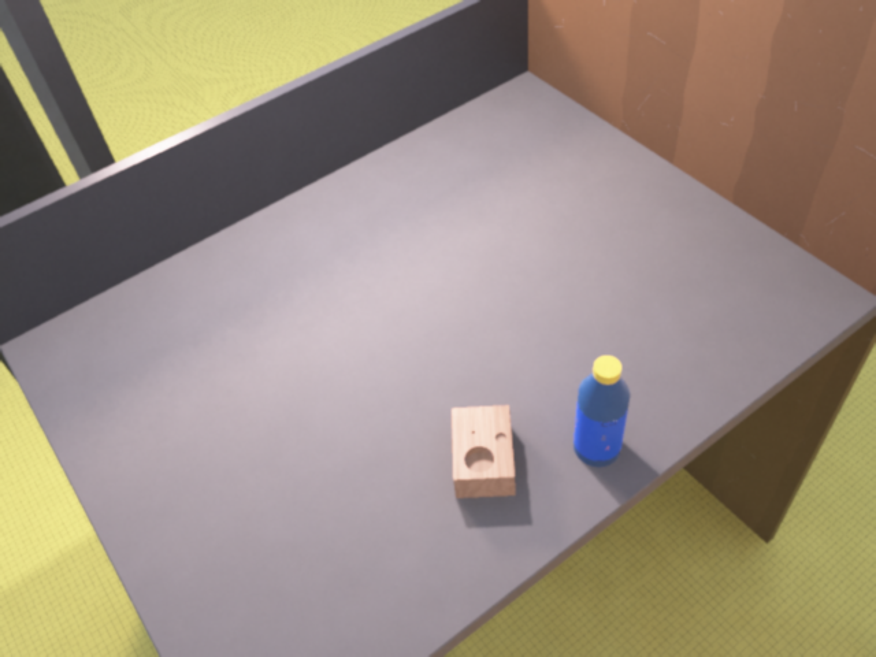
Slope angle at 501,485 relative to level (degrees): 90
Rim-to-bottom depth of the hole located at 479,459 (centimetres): 1.4
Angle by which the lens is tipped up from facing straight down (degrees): 40
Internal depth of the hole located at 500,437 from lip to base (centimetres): 0.4
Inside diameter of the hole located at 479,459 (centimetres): 3.6
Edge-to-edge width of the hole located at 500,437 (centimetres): 1.4
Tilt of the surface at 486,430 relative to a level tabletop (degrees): 0
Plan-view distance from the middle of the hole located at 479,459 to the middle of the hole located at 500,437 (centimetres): 4.0
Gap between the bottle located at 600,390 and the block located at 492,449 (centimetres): 7.8
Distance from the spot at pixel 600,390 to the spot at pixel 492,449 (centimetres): 15.8
